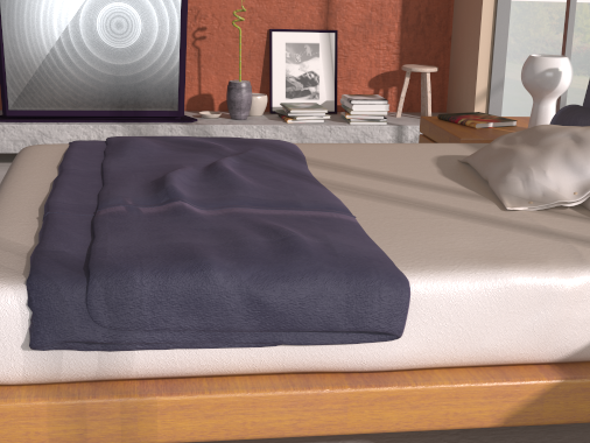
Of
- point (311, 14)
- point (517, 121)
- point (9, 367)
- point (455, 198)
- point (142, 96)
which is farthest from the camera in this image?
point (311, 14)

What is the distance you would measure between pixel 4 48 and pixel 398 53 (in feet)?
8.52

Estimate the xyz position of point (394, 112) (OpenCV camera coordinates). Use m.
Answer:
(0.69, -0.75, 7.20)

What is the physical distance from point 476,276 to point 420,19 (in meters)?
4.81

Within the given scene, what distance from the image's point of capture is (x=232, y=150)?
3.81 metres

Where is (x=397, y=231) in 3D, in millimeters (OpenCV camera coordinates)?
(282, 28, 2859)

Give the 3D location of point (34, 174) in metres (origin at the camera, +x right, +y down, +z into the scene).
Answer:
(-0.87, -0.16, 3.47)

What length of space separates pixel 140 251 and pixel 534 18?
22.2 meters

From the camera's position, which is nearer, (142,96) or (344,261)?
(344,261)

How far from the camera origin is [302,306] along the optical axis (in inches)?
94.9

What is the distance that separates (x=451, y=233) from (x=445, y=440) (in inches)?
22.9

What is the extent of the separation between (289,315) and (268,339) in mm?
82

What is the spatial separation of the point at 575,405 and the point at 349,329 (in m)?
0.63

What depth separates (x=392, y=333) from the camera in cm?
246

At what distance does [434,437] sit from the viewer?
2.89 m

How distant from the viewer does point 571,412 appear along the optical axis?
257cm

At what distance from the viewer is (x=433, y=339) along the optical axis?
8.30ft

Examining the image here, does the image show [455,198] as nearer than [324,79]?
Yes

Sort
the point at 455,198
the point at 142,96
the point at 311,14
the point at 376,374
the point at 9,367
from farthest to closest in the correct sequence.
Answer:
the point at 311,14 > the point at 142,96 > the point at 455,198 > the point at 376,374 > the point at 9,367

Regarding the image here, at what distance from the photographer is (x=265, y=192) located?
316 cm

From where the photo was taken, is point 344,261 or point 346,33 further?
point 346,33

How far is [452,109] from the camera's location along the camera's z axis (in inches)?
281

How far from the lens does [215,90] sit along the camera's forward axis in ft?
22.9
